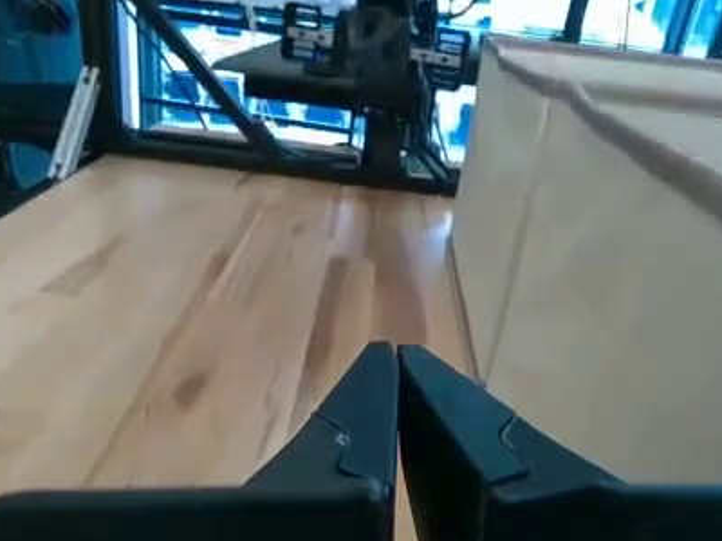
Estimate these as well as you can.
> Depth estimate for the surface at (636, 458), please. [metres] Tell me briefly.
The camera sees the surface at (636, 458) at a depth of 0.178 metres.
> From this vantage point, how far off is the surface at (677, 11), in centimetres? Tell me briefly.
The surface at (677, 11) is at a depth of 326.0 centimetres.
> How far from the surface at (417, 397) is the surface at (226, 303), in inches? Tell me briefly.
distance from the surface at (226, 303) to the surface at (417, 397) is roughly 15.3 inches
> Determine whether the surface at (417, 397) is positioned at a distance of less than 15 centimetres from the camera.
Yes
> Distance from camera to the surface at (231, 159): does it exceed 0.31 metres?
Yes
